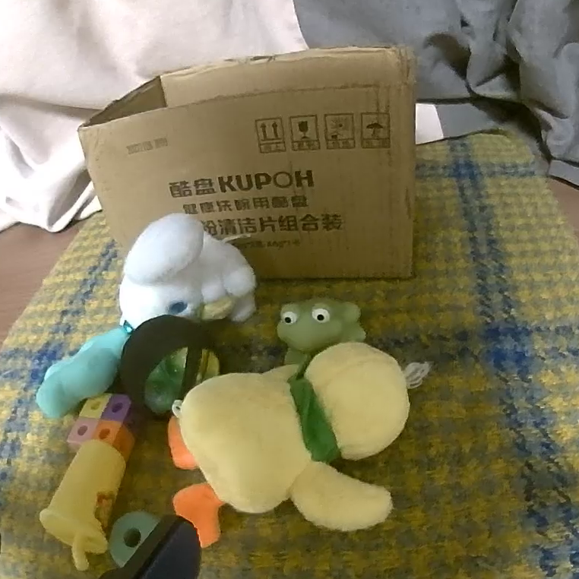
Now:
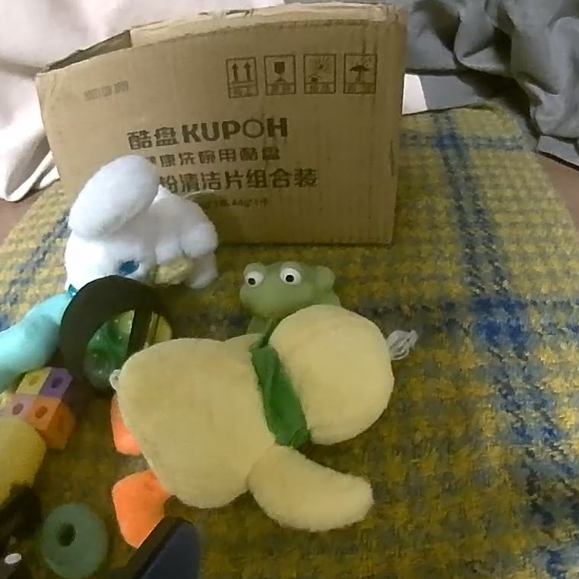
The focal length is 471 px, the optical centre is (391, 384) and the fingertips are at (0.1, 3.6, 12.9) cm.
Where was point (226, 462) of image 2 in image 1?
[273, 476]
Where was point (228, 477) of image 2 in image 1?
[274, 488]
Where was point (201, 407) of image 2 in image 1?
[252, 432]
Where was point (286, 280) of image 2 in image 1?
[317, 319]
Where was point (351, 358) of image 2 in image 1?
[374, 389]
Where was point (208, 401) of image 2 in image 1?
[257, 427]
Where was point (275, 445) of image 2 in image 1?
[312, 461]
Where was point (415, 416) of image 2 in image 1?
[430, 434]
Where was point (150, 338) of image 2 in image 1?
[202, 370]
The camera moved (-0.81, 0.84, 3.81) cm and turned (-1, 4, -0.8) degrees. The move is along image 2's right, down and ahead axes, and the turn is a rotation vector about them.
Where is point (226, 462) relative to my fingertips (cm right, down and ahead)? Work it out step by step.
In image 1: (273, 476)
Lens distortion: too large to triangulate
Depth by eye ≈ 16.3 cm
Right of the camera ≈ -6.0 cm
Down from the camera ≈ 2.8 cm
From the fingertips = (right, down, depth) - fingertips = (-6.0, 2.8, 16.3) - (0.1, 3.6, 12.9) = (-6.1, -0.8, 3.4) cm
Would the fingertips close on that exact spot? no
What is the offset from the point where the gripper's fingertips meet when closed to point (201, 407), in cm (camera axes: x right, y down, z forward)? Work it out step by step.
In image 1: (252, 432)
Lens distortion: small
With the camera's turn undone = (252, 432) rotated by (1, -4, 0.8) degrees = (215, 423)
Parallax in y = 423 - 407 = 16 px
Pixels from centre = 423 - 384 = 39 px
Depth = (focal length * move down - pixels from centre * move ahead) / parallax = (471 * 0.84 - 39 * 3.81) / 16 = (395.64 - 148.59) / 16 = 247.05 / 16 = 15.4 cm
Right of the camera ≈ -6.6 cm
Down from the camera ≈ 0.8 cm
From the fingertips = (right, down, depth) - fingertips = (-6.6, 0.8, 15.4) - (0.1, 3.6, 12.9) = (-6.7, -2.8, 2.5) cm
Would the fingertips close on that exact spot? no
